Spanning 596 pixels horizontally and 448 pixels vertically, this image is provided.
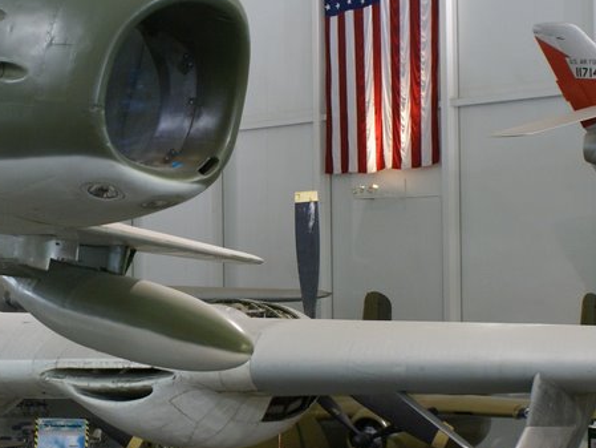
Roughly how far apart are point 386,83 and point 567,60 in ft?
20.1

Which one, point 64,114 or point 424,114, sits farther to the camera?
point 424,114

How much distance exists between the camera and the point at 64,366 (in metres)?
9.00

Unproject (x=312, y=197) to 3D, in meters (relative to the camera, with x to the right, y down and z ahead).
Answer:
(0.14, -0.26, 11.75)

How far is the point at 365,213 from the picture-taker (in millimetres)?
23425

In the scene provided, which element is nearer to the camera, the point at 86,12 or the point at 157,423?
the point at 86,12

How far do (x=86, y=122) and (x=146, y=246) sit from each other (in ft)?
9.57

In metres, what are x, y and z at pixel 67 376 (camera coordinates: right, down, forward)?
(-1.80, 1.19, 9.01)

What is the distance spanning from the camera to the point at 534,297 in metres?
20.7

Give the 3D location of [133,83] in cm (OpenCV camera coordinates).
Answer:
(-58, -49, 409)

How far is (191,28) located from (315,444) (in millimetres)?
12520

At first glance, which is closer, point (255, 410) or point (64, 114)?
point (64, 114)

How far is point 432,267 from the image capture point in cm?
2230

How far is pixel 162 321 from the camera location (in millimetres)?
5272

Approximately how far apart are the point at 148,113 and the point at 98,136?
16.2 inches

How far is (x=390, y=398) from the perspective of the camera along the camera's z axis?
1140 centimetres

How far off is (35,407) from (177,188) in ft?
65.6

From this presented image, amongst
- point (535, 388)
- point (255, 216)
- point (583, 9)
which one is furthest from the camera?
point (255, 216)

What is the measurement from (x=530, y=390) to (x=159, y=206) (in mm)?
4953

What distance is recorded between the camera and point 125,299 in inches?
205

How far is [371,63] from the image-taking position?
22.8 metres

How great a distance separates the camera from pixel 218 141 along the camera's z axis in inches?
167

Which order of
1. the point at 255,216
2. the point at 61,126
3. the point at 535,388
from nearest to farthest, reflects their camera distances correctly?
the point at 61,126 → the point at 535,388 → the point at 255,216
